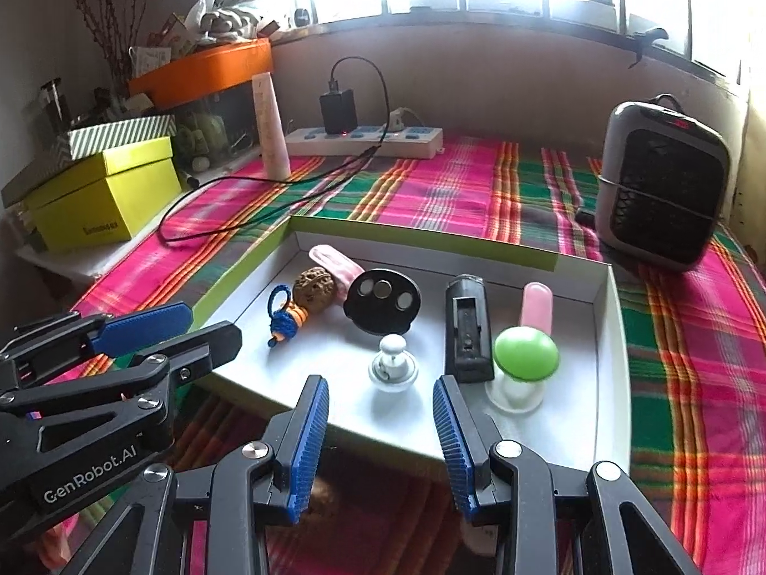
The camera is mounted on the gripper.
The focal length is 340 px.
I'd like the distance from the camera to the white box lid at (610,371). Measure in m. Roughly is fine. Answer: 0.15 m
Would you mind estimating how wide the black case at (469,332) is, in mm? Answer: 25 mm
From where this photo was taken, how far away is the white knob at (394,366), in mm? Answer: 166 mm
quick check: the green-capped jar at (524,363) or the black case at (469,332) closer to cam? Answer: the green-capped jar
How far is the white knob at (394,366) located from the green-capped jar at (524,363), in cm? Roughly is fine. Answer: 6 cm
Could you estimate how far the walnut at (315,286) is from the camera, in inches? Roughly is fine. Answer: 8 in
